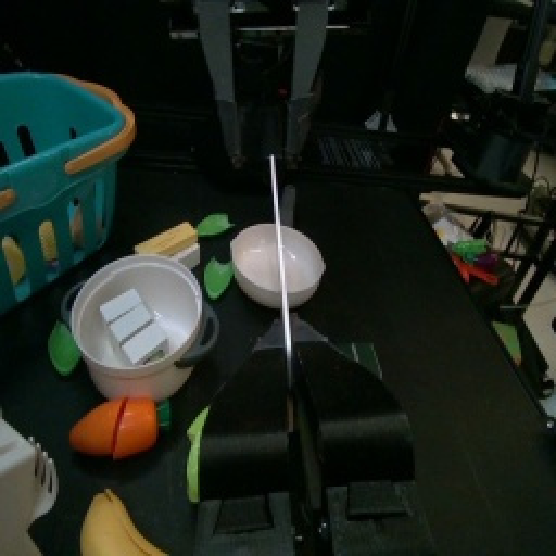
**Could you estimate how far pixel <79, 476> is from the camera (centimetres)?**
30.2 cm

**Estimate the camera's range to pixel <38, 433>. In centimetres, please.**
32.1 cm

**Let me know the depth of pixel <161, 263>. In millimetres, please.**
411 mm

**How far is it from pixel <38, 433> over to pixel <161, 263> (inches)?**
7.0 in

